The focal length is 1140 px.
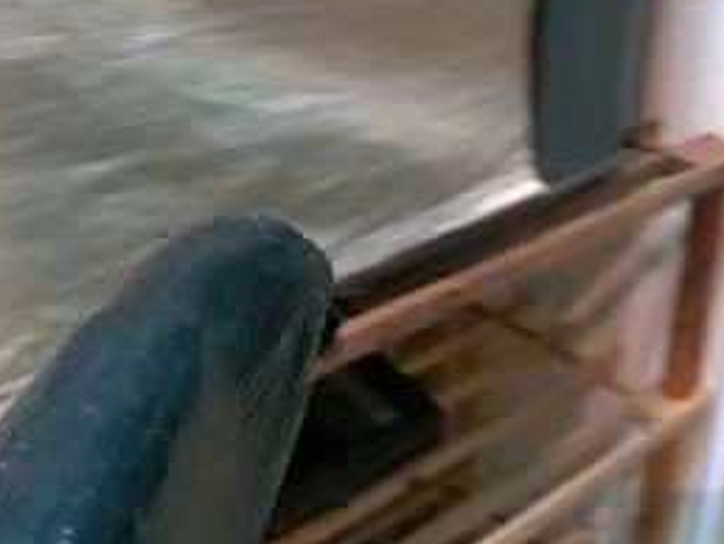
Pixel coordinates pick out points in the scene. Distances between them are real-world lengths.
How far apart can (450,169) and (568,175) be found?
0.096 m

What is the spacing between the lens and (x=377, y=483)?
0.697m

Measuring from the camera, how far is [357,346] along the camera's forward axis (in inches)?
19.27

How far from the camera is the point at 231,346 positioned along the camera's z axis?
8.0 cm

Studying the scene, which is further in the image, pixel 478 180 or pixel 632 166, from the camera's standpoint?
pixel 632 166

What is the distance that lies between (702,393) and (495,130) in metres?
0.335

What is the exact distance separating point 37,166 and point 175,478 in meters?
0.316

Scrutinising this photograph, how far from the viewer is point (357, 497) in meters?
0.686

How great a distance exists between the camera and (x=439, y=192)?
19.61 inches

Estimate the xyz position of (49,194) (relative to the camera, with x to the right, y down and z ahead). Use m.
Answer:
(-0.098, -0.025, 0.375)

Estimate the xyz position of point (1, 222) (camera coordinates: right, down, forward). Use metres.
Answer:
(-0.110, -0.016, 0.370)

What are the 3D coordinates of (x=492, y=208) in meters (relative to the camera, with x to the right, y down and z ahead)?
(0.060, -0.029, 0.522)

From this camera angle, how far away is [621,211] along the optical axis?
59.9 cm

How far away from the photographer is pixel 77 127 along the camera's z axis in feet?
1.218

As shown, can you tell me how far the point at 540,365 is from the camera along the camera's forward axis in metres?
0.805

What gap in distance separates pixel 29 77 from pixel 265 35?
0.085 meters

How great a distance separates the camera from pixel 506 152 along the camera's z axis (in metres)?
0.523

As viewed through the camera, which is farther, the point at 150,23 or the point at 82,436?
the point at 150,23

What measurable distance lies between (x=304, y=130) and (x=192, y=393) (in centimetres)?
36.6

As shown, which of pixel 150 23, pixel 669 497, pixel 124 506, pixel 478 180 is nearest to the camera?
pixel 124 506

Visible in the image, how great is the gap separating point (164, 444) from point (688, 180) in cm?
60.2

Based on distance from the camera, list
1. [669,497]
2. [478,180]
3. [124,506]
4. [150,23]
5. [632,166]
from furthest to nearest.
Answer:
[669,497] > [632,166] > [478,180] > [150,23] > [124,506]

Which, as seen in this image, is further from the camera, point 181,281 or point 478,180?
point 478,180
